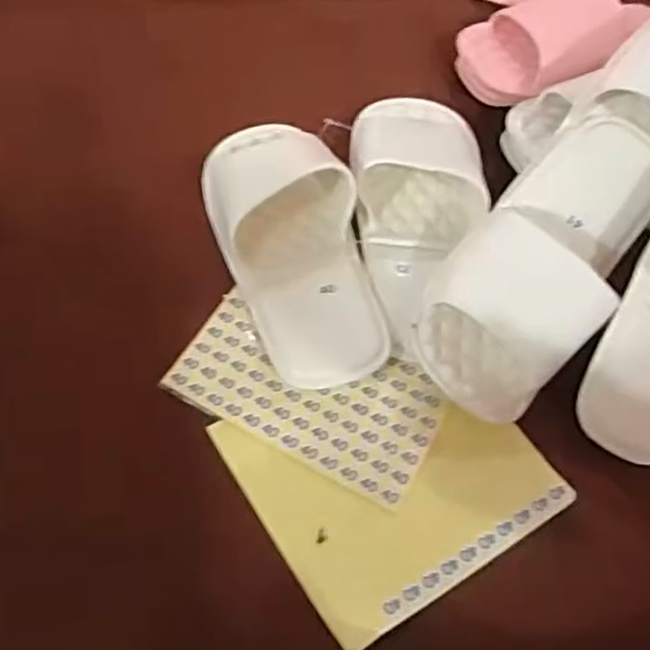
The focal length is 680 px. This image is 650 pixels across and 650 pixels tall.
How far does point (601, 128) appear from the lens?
0.491 meters

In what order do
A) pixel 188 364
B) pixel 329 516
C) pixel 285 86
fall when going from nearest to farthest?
pixel 329 516 → pixel 188 364 → pixel 285 86

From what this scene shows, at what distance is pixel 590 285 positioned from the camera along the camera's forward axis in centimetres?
43.0

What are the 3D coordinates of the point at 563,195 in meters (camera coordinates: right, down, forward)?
(0.164, -0.089, 0.480)

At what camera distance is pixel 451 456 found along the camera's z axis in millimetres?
424

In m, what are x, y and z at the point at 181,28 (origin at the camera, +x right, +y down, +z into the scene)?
(-0.136, -0.281, 0.646)

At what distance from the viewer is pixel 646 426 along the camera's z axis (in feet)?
1.409

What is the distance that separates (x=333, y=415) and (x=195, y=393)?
90 millimetres

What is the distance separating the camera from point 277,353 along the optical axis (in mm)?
448

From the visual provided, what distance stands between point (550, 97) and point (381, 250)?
196 millimetres

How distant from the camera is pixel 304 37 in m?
0.652

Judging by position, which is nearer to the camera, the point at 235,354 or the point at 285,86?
the point at 235,354

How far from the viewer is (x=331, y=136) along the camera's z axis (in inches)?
21.74

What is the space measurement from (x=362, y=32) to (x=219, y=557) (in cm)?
50.0

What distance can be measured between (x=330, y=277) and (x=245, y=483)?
0.154 meters

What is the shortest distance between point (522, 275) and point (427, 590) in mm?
200

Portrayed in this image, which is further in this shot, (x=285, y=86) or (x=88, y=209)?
(x=285, y=86)

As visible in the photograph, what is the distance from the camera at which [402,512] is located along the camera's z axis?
1.322 feet

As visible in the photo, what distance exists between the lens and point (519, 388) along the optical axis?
1.447ft

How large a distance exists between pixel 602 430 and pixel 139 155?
42.2 cm

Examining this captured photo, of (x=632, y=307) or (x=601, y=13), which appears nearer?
(x=632, y=307)

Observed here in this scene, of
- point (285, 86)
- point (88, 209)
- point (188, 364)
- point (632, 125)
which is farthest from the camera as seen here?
point (285, 86)

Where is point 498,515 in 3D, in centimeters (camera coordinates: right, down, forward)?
(10.3, 11.4, 40.8)
